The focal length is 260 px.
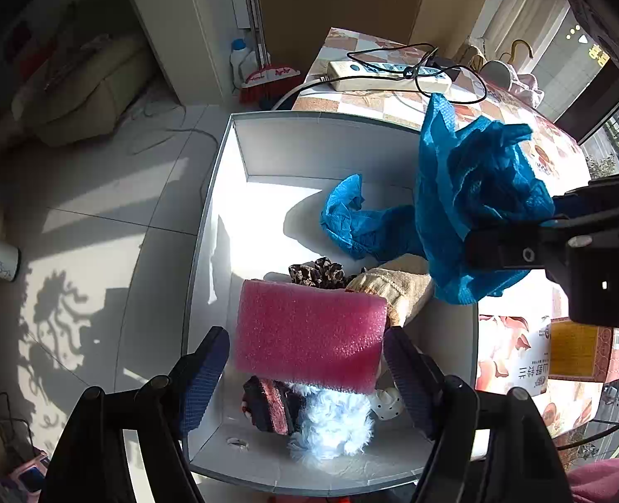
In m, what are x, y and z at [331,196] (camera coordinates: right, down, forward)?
(0.021, -0.052, 0.238)

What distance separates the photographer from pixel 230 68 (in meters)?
0.947

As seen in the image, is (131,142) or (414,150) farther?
(131,142)

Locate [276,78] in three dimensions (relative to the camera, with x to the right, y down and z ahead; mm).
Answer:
(-136, -731, 890)

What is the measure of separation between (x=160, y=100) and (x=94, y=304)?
112.5 cm

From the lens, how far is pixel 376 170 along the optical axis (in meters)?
0.267

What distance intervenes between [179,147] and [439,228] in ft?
3.839

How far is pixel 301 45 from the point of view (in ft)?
2.737

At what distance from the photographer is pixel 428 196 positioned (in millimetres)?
103

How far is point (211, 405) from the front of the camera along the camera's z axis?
0.180m

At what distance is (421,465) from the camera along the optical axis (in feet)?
0.426

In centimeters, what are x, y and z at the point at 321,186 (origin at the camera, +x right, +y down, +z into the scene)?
(1.4, -7.5, 28.6)

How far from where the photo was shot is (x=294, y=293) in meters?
0.101

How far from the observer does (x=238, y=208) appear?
0.260 metres

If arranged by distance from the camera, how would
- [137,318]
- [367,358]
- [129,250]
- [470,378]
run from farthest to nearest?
[129,250] → [137,318] → [470,378] → [367,358]

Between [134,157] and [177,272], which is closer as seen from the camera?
[177,272]

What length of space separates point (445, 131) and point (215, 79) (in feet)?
3.857

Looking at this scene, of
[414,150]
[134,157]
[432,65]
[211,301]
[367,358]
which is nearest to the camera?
[367,358]

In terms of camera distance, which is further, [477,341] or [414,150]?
[414,150]

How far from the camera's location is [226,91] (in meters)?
1.011

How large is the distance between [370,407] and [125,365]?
3.149 feet

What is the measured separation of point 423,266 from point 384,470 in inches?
6.66

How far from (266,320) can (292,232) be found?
176mm
